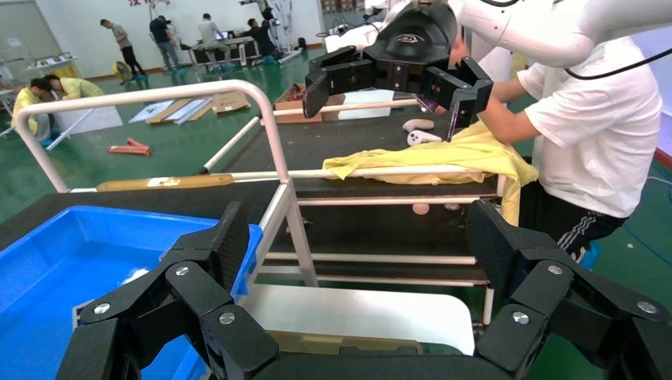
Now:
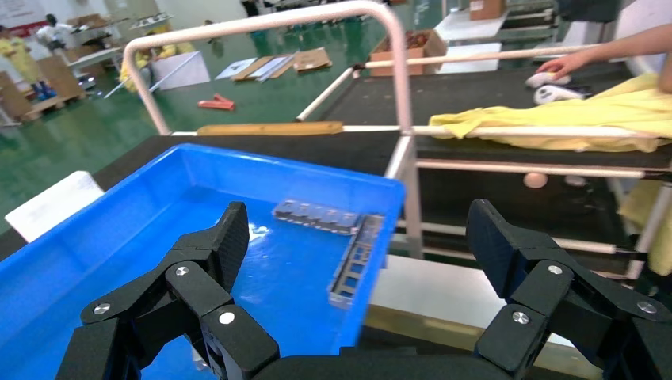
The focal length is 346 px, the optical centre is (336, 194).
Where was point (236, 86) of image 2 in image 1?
[152, 129]
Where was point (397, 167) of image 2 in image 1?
[272, 212]
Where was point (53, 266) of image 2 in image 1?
out of view
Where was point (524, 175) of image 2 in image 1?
[411, 205]
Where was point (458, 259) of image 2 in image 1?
[360, 283]
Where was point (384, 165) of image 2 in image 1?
[262, 211]
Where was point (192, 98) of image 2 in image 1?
[102, 143]
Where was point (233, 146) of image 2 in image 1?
[127, 204]
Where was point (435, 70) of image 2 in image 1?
[337, 116]
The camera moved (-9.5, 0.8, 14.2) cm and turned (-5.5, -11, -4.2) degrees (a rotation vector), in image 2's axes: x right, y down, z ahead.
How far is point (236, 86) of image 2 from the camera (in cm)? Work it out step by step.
Match in image 1: (152, 129)
Lens distortion: small
Without the rotation = (152, 129) rotated by (5.5, 11, 4.2) degrees = (233, 90)
Disparity in y = 90 - 86 = 4 px, too small to triangulate
Depth by eye ≈ 411.2 cm
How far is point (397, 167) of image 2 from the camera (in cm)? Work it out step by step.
Match in image 1: (272, 212)
Lens distortion: small
Without the rotation = (272, 212) rotated by (5.5, 11, 4.2) degrees = (339, 176)
Disparity in x = 339 - 397 = -58 px
Pixels from centre = 339 - 336 = 3 px
Depth = (focal length · move right - pixels from centre · move ahead) / disparity = (346 · (-9.5) - 3 · 14.2) / (-58) = (-3287 - 42.6) / (-58) = -3329.6 / (-58) = 57.4 cm
